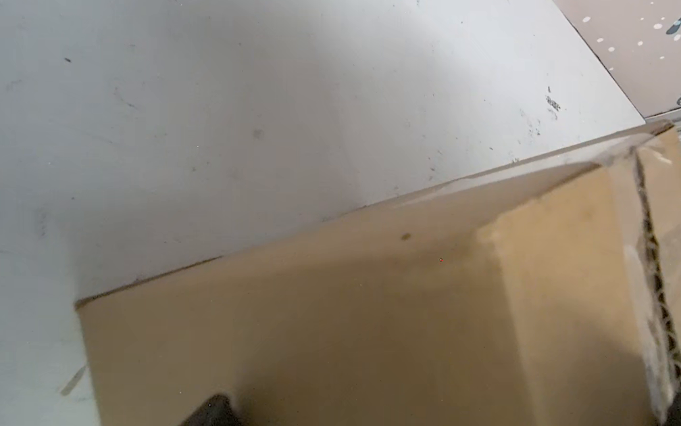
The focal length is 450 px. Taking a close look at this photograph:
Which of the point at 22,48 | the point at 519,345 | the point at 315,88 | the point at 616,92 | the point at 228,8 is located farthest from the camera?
the point at 616,92

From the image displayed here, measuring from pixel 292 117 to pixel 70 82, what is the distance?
89 millimetres

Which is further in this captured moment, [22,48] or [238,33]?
[238,33]

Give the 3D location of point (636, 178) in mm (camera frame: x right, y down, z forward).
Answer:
(69, -7, 94)

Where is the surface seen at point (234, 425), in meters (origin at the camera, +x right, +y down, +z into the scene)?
(-0.020, 0.040, 0.107)

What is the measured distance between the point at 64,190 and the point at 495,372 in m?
0.17

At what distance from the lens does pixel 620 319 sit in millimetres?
79

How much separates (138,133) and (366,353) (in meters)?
0.15

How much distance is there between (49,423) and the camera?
0.17 metres

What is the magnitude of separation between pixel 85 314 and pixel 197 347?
0.07 m

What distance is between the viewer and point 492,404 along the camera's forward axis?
62mm

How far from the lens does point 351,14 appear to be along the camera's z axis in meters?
0.28

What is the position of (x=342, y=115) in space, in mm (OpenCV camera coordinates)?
(2, -52, 259)

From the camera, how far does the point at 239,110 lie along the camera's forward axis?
0.22 meters

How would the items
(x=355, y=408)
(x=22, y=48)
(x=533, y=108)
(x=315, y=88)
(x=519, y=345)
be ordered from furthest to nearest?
1. (x=533, y=108)
2. (x=315, y=88)
3. (x=22, y=48)
4. (x=355, y=408)
5. (x=519, y=345)

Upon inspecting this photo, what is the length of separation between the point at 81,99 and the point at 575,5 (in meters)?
0.58

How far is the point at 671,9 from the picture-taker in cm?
50.4

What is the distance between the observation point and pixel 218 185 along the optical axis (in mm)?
211

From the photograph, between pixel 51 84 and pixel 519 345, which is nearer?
pixel 519 345

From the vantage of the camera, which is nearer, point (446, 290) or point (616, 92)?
point (446, 290)

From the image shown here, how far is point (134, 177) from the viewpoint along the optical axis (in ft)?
0.63

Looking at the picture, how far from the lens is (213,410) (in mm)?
101

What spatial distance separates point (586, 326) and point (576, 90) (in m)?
0.51
